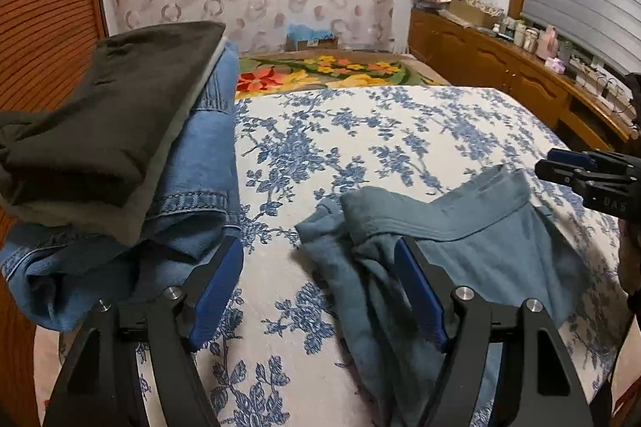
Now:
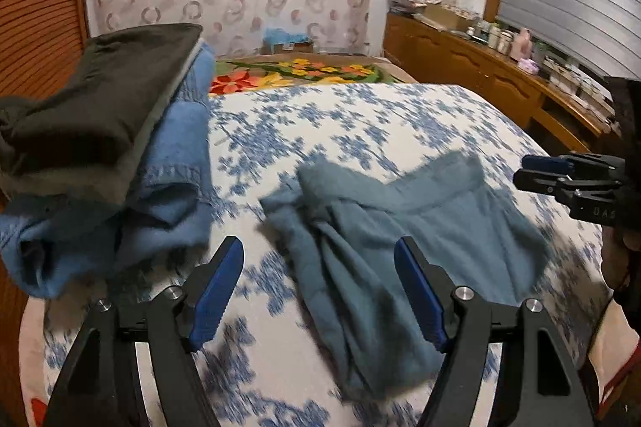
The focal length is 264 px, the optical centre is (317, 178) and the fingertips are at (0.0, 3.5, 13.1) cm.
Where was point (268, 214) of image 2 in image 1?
[305, 242]
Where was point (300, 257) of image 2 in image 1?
[343, 295]
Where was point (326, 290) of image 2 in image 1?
[370, 332]
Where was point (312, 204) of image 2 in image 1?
[358, 238]
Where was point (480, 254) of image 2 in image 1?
[524, 282]
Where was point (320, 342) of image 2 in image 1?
[359, 382]
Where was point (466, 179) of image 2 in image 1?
[511, 197]
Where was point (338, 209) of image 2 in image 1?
[387, 244]
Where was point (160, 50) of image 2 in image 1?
[177, 52]
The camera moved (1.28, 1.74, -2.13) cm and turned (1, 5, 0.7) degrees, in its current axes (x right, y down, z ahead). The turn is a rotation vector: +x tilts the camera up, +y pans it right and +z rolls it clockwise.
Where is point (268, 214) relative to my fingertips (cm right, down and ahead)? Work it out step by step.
Same point in image 1: (305, 242)
Lens distortion: small
Without the rotation = (305, 242) rotated by (-1, -5, -0.7) degrees = (282, 248)
Shift in y = 248 - 214 = 34 px
Pixels from centre = 248 - 178 = 70 px
Depth = (focal length * move down - pixels from centre * move ahead) / shift = (264 * 1.74 - 70 * (-2.13)) / 34 = (459.36 - (-149.1)) / 34 = 608.46 / 34 = 17.9 cm
Right of the camera = (x - centre x) * depth / focal length = (268 - 317) * 17.9 / 264 = -3.3 cm
Down from the camera = (y - centre y) * depth / focal length = (214 - 178) * 17.9 / 264 = 2.4 cm
Offset = (right, down, depth) - fingertips = (-3.3, 2.4, 17.9) - (0.0, 3.5, 13.1) = (-3.3, -1.1, 4.8) cm
Between the fingers? no
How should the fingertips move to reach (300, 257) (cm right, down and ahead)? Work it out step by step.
Same point in image 1: (343, 295)
Lens distortion: too large to triangulate
Depth by eye: about 15.1 cm
Right of the camera: about -1.0 cm
Down from the camera: about 4.7 cm
Offset = (right, down, depth) - fingertips = (-1.0, 4.7, 15.1) - (0.0, 3.5, 13.1) = (-1.0, 1.2, 2.0) cm
Between the fingers? no
